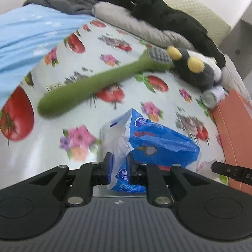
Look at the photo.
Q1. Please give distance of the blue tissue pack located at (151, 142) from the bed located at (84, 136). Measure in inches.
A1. 4.0 inches

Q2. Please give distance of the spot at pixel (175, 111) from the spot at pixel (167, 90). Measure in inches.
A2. 3.1 inches

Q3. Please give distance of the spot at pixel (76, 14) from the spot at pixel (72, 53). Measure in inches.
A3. 15.7 inches

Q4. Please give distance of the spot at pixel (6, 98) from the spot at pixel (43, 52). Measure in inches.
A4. 6.3 inches

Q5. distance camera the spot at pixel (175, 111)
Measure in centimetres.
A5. 35.9 centimetres

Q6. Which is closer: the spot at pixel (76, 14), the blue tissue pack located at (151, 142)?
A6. the blue tissue pack located at (151, 142)

